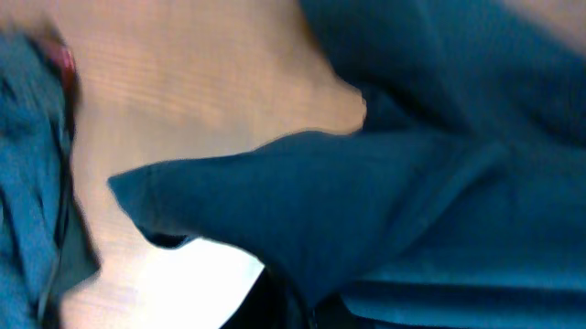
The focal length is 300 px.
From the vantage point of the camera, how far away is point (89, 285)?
392mm

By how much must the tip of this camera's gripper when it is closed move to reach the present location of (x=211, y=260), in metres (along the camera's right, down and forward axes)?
(-0.110, 0.095, 0.301)

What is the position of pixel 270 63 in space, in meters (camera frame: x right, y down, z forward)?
(-0.032, -0.130, 0.383)

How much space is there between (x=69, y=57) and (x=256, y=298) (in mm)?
444

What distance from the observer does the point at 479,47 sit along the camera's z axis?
0.374m

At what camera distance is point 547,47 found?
38.2 cm

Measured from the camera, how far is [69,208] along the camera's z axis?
374 mm

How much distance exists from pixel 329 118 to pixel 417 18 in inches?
6.32

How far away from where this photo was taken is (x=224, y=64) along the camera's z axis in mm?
381

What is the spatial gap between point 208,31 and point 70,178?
0.851ft

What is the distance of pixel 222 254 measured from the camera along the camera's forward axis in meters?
0.396

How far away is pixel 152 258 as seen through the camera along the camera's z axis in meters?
0.393

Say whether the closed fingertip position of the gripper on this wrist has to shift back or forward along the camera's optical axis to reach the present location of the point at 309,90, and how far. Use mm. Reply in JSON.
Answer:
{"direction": "forward", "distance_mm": 291}

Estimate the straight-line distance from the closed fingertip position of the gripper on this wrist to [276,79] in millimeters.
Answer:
324

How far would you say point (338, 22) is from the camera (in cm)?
36.7

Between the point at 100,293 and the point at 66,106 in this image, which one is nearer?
the point at 66,106

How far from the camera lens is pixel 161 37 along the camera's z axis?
14.81 inches

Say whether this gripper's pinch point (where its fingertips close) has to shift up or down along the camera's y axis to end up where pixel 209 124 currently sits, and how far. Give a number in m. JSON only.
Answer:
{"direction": "up", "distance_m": 0.085}

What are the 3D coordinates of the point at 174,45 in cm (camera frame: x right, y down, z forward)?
(-15.4, -15.3, 37.7)

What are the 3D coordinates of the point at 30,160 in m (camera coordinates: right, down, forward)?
(-0.306, -0.005, 0.340)

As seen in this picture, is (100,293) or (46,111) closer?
(46,111)

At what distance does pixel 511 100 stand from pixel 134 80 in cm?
48.6

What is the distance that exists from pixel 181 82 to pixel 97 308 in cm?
32.2

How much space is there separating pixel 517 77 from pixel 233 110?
0.369m
